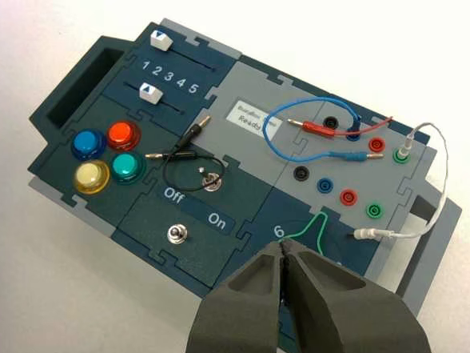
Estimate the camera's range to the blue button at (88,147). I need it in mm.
approximately 309 millimetres
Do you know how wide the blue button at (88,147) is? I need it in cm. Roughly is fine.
approximately 3 centimetres
